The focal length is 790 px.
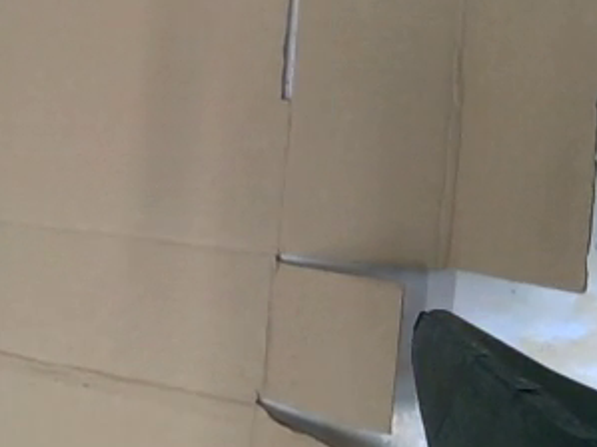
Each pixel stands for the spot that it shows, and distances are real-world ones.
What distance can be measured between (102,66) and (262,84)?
2.98 inches

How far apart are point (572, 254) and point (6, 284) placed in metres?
0.241

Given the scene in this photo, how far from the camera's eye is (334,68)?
0.989 ft

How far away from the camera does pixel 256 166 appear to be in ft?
1.025

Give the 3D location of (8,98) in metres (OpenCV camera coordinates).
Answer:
(-0.135, -0.058, 0.351)

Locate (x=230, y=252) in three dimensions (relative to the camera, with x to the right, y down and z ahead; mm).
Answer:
(-28, 12, 317)

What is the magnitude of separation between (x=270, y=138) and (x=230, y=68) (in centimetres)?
3.4

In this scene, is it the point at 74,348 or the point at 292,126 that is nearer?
the point at 292,126

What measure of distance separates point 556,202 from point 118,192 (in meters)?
0.174

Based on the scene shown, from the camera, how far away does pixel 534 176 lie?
27.9 centimetres

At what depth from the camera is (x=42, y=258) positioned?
34.7 centimetres

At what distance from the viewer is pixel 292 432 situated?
0.310m

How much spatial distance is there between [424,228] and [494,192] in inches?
1.08

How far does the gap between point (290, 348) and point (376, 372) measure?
35 mm

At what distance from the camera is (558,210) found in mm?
276

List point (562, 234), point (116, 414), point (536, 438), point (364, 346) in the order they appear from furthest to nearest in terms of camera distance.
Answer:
point (116, 414) → point (364, 346) → point (562, 234) → point (536, 438)

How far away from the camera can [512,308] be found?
28.3 cm

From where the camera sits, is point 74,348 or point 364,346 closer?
point 364,346

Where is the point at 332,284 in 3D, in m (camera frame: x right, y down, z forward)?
(0.012, 0.023, 0.303)

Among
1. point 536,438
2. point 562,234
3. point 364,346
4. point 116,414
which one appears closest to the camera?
point 536,438

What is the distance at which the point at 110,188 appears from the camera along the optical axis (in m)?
0.334

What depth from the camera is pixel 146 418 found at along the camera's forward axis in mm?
331

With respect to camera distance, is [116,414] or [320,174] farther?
[116,414]
